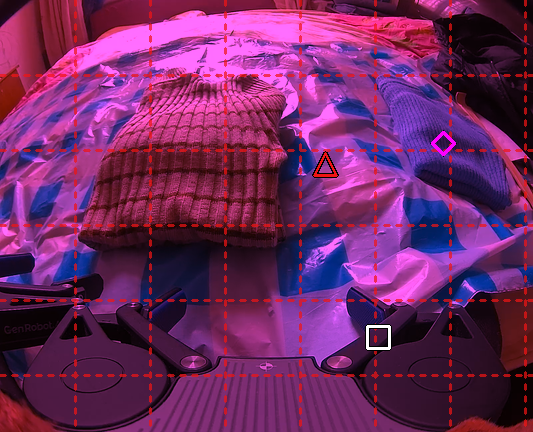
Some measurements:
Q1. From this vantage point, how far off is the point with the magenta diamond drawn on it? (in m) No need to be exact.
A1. 0.24 metres

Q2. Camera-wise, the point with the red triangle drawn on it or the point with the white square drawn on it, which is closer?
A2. the point with the white square drawn on it

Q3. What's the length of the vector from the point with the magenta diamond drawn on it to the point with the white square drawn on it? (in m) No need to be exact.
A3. 0.29 metres

